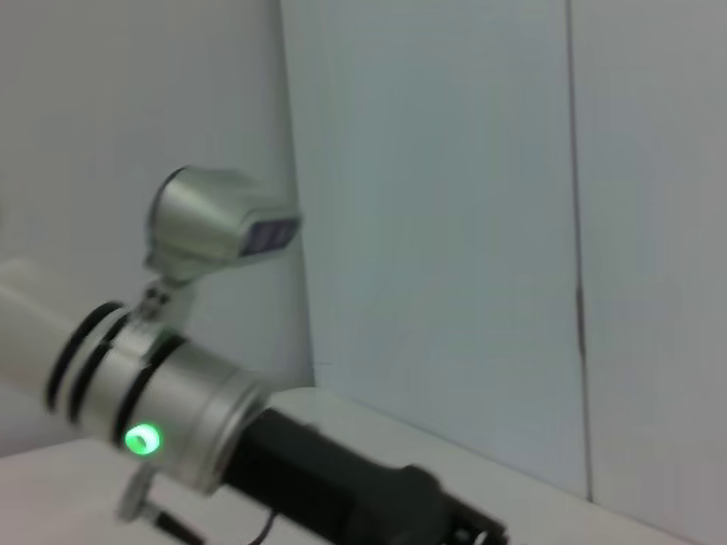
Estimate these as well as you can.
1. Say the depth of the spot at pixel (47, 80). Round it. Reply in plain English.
Its depth is about 78 cm.
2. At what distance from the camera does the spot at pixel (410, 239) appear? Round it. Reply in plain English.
Roughly 76 cm.
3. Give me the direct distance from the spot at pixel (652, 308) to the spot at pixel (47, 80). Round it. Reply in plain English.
Around 54 cm.
